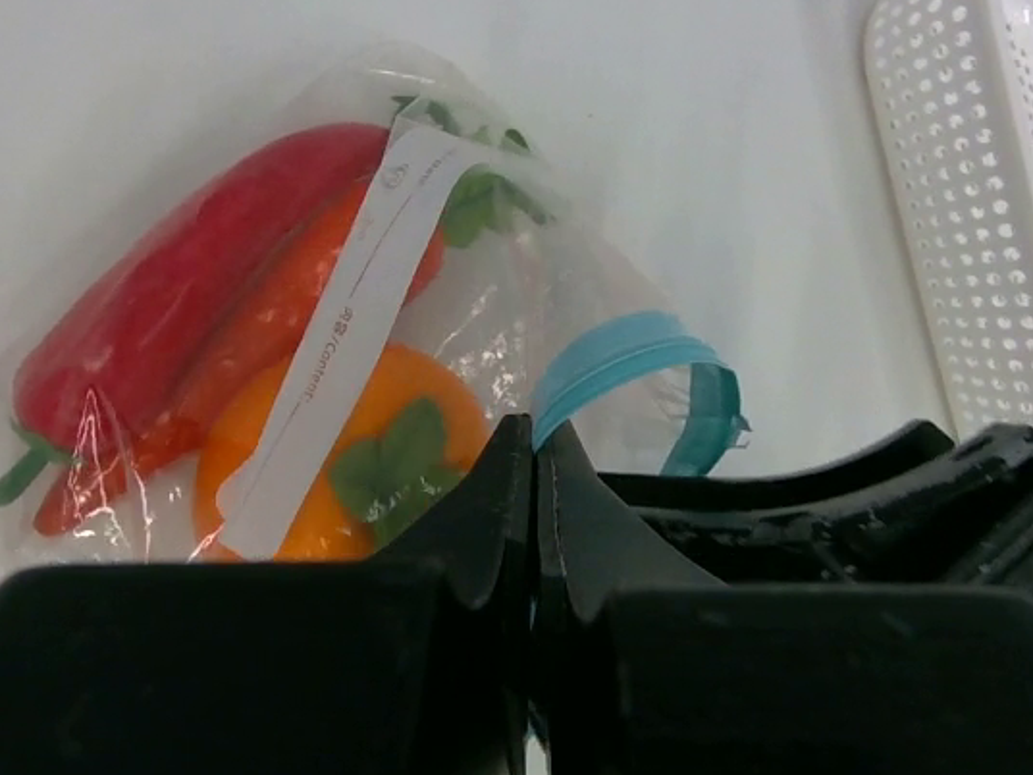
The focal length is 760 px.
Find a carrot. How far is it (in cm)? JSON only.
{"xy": [264, 328], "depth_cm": 21.7}
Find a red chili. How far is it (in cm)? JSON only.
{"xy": [116, 355], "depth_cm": 20.5}
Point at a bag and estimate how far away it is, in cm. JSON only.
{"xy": [299, 357], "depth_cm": 20.4}
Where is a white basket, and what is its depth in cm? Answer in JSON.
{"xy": [1003, 47], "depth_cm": 33.1}
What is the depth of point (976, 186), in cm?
36.6
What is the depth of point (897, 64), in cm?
38.5
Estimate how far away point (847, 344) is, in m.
0.393
